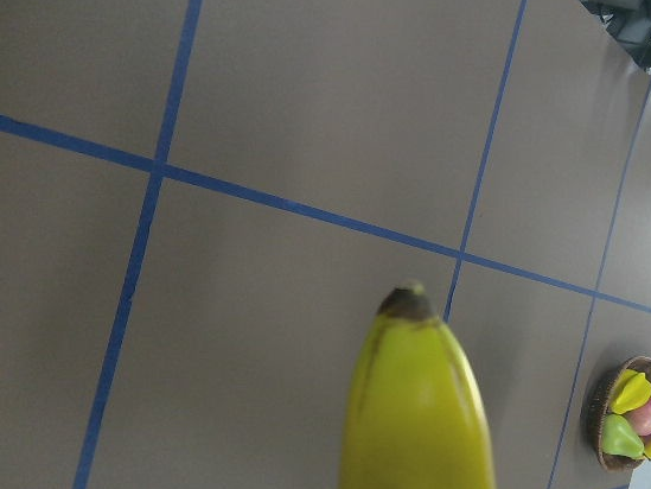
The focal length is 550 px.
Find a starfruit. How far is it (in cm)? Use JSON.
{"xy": [633, 391], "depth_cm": 102.1}
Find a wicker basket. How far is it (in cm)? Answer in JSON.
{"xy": [614, 463], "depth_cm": 109.2}
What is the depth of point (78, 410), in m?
0.42
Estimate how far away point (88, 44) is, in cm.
38.2
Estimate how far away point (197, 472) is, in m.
0.49
